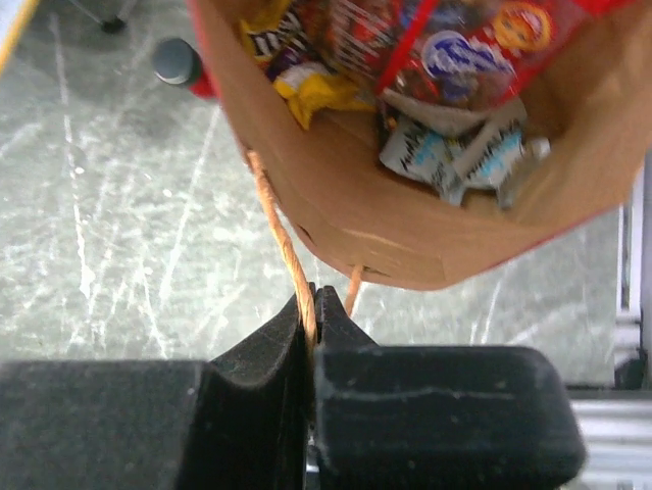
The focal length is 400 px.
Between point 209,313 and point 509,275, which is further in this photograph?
point 209,313

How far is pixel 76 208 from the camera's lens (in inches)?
18.73

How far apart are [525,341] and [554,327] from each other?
0.107ft

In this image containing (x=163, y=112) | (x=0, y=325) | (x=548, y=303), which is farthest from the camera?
(x=0, y=325)

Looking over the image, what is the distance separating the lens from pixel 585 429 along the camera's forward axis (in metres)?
0.421

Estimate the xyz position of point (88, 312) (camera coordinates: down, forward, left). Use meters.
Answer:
(0.083, 0.490, 0.289)

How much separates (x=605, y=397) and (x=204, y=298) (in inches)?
17.78

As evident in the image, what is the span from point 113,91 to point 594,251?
21.55 inches

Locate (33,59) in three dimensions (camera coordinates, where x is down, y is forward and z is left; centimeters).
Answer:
(-21.3, 46.1, 33.7)

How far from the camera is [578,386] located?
0.422 m

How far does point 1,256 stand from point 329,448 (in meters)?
0.612

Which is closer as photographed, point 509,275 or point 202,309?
point 509,275

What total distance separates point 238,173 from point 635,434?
0.507 m

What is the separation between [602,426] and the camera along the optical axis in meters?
0.418

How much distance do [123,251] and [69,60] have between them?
225 millimetres

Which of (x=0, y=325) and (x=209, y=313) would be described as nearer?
(x=209, y=313)

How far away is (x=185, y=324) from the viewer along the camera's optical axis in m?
0.473

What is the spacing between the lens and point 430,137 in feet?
1.134

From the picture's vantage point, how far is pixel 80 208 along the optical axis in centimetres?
47.5

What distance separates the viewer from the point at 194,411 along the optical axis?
0.036m

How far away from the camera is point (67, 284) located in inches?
19.26

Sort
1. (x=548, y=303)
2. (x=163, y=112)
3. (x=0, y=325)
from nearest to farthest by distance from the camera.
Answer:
1. (x=548, y=303)
2. (x=163, y=112)
3. (x=0, y=325)

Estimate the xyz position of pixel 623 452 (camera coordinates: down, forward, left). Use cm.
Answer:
(22.1, 41.8, -31.7)
